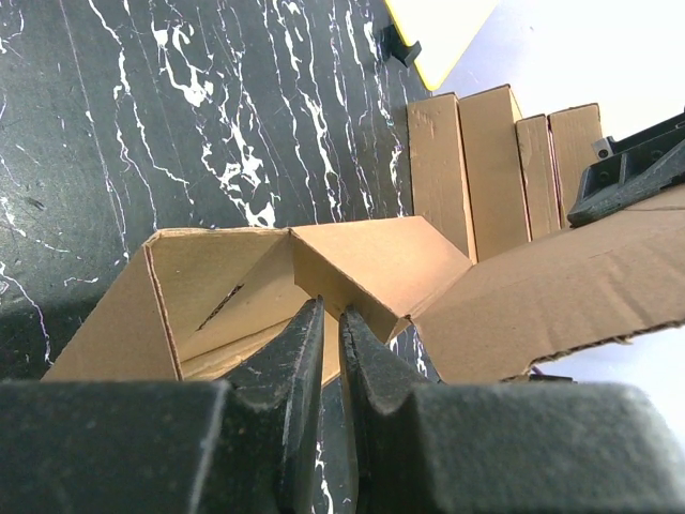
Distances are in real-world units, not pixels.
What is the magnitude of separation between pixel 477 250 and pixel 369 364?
460mm

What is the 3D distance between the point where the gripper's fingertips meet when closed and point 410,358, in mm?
326

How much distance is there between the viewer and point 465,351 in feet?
0.385

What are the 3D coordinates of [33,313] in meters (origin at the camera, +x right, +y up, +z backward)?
(-0.106, -0.019, -0.146)

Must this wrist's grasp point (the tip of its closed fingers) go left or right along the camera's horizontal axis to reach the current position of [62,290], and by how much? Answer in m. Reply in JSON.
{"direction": "left", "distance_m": 0.100}

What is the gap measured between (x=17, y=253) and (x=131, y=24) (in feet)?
0.396

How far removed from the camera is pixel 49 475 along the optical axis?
0.096ft

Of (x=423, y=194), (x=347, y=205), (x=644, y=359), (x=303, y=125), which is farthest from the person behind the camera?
(x=644, y=359)

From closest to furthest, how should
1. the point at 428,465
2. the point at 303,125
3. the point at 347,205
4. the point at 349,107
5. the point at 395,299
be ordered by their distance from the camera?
the point at 428,465
the point at 395,299
the point at 303,125
the point at 347,205
the point at 349,107

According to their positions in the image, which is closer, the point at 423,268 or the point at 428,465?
the point at 428,465

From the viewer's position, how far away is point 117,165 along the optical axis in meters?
0.180

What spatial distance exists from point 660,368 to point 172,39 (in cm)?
78.5

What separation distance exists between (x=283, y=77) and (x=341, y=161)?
0.090 m

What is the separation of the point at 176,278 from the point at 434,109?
0.479 meters

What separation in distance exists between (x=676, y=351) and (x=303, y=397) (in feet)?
2.552

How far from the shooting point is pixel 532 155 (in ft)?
1.569

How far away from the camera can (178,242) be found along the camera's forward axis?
0.109 meters

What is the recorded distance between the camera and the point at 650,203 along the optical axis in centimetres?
20.6

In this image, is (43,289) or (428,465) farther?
(43,289)

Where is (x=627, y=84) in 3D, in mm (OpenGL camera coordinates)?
(423, 254, -598)

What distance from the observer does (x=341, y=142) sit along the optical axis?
370 mm

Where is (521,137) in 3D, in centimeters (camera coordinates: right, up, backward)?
(21.5, 14.0, -47.9)

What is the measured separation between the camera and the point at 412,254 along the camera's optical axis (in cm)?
19.7

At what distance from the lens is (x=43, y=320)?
0.148m

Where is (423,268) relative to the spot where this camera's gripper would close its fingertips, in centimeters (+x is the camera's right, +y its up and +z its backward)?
(4.1, 1.5, -3.7)

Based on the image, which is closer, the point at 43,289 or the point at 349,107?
the point at 43,289

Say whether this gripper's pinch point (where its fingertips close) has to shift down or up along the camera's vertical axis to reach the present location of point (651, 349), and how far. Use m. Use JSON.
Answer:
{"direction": "down", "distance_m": 0.123}
